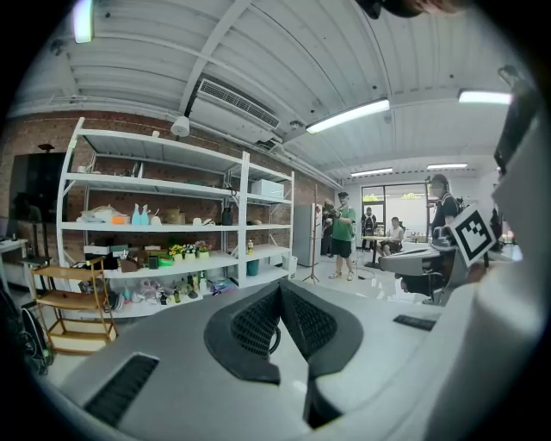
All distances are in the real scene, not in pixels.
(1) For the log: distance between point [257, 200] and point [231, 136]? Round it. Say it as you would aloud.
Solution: One hundred eighteen centimetres.
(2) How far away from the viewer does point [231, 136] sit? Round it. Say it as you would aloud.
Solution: One hundred ninety centimetres.
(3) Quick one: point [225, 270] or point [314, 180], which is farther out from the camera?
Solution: Point [314, 180].
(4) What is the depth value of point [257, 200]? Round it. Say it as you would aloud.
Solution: Two hundred nineteen centimetres.
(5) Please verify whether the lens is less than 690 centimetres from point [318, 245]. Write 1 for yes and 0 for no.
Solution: 1
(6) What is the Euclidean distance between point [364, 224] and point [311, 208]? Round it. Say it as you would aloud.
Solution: Two hundred sixty centimetres.
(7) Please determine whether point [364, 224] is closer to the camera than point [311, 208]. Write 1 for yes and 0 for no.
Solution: 0
